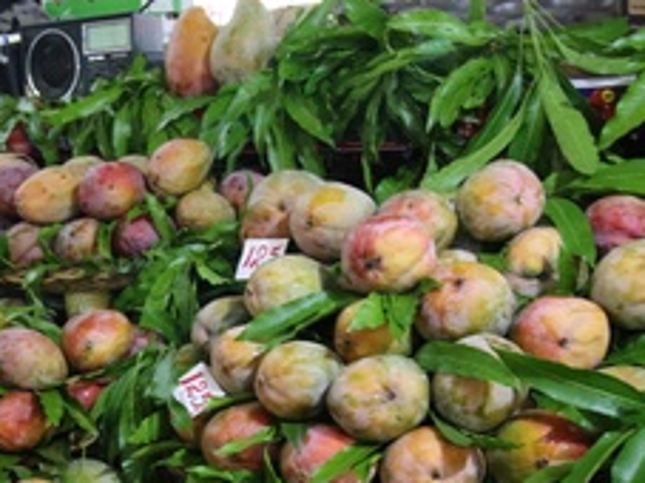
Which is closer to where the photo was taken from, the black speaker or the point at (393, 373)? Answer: The point at (393, 373).
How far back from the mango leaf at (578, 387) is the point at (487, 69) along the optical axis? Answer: ~34 centimeters.
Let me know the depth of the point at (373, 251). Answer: ~159 centimeters.
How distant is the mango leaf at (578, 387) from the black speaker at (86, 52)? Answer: ~126 centimeters.
